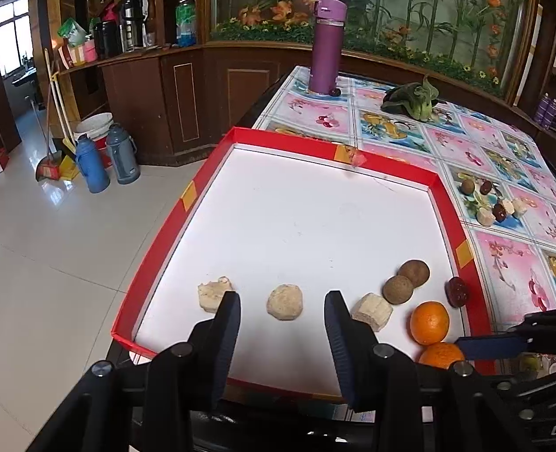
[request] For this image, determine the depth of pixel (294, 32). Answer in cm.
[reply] Somewhere near 113.5 cm.
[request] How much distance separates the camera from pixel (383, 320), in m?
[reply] Looks like 0.169 m.
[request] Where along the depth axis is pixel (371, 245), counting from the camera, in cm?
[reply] The camera is 23.7 cm from pixel (371, 245).
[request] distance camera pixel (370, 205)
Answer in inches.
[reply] Roughly 10.9 in from the viewpoint.
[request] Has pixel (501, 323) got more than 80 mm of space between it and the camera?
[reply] Yes.
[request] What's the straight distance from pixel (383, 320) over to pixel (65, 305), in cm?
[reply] The distance is about 128.0 cm.
